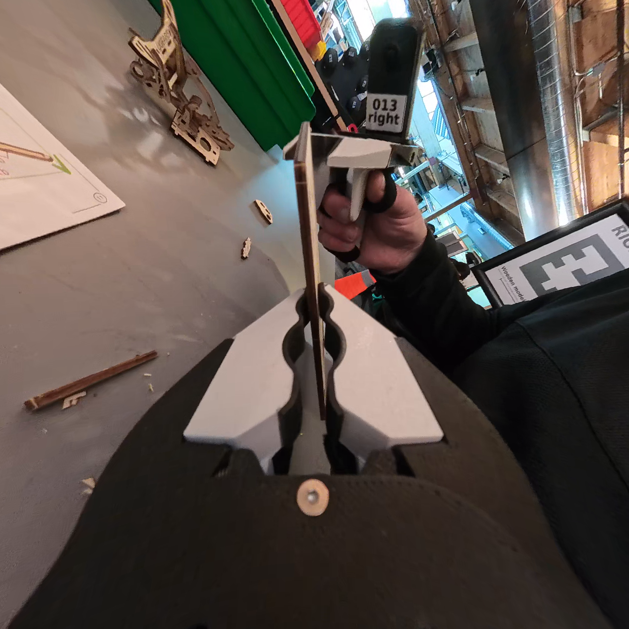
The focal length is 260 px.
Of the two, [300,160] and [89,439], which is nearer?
[300,160]

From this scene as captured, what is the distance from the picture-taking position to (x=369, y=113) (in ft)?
0.871

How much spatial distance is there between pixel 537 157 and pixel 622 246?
173.77 inches

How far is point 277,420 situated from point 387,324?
34.1 centimetres

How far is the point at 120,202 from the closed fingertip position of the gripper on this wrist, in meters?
0.133

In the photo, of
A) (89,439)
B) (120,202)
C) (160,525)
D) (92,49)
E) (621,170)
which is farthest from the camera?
(621,170)

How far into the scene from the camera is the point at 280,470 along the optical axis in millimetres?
182

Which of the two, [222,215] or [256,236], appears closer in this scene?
[222,215]

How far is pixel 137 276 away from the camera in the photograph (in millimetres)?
156

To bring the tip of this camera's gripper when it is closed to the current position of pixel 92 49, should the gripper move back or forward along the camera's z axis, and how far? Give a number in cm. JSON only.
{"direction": "forward", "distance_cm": 5.3}

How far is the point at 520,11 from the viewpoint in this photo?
112.87 inches

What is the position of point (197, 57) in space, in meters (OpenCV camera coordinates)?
(-0.156, -0.342, 0.351)

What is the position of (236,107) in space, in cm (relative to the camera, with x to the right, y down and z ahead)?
(-11.5, -30.6, 39.0)

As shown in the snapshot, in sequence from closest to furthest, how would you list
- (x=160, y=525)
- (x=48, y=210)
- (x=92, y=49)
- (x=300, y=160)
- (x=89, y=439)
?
(x=160, y=525) < (x=300, y=160) < (x=89, y=439) < (x=48, y=210) < (x=92, y=49)

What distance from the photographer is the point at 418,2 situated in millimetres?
4593

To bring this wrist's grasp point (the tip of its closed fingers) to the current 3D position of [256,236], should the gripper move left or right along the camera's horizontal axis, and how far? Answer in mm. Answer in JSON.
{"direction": "left", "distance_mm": 65}

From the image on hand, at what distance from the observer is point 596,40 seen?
281.3cm

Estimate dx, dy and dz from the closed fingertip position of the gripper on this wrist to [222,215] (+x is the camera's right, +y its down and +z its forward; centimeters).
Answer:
(-9.0, -8.1, 10.4)

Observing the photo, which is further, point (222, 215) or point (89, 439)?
point (222, 215)

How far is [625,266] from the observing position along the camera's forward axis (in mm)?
548

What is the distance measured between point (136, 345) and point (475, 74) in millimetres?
6944

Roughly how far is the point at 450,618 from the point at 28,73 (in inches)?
11.17

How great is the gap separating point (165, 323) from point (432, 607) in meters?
0.165

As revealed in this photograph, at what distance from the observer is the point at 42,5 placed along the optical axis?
0.182 m

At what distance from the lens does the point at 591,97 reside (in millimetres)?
3123

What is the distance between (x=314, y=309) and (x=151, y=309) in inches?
4.00

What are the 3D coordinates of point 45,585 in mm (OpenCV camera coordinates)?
(-43, 44, 42)
